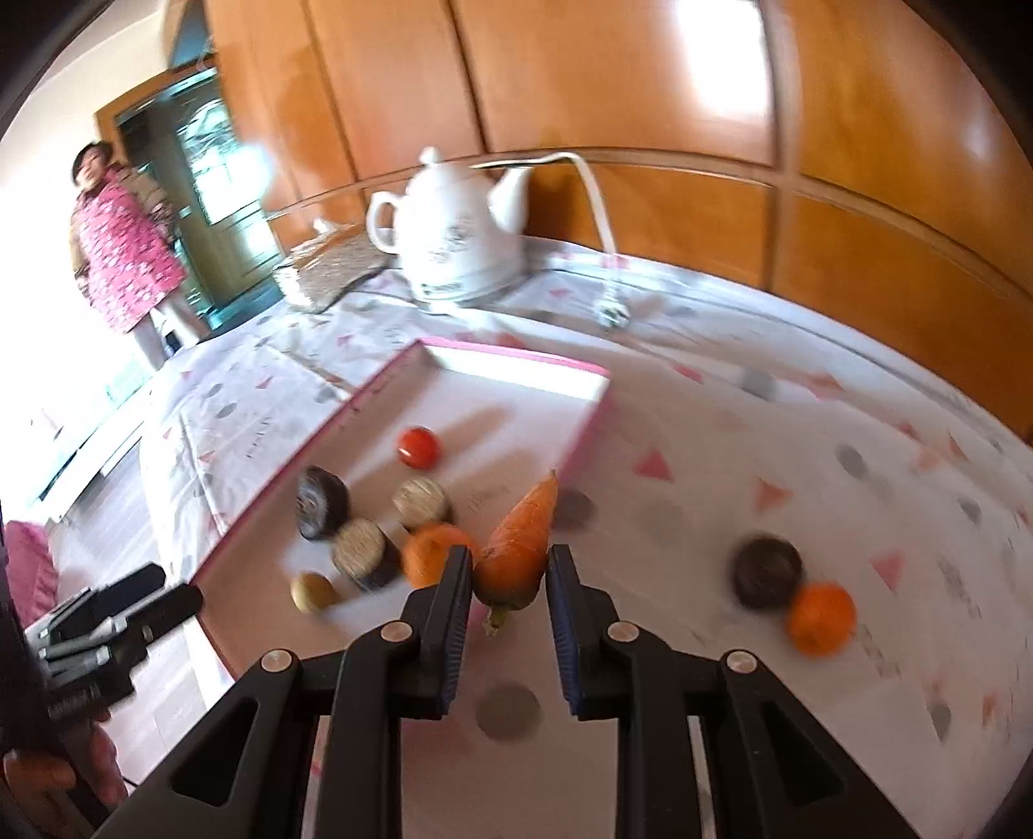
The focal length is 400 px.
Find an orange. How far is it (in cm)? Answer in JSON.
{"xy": [425, 554], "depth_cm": 18.5}
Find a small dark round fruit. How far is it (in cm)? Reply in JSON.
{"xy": [766, 566], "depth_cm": 16.4}
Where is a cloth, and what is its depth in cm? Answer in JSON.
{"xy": [751, 415], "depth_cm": 25.0}
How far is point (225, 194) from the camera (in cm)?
269.2
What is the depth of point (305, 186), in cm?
77.3
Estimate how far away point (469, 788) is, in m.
0.133
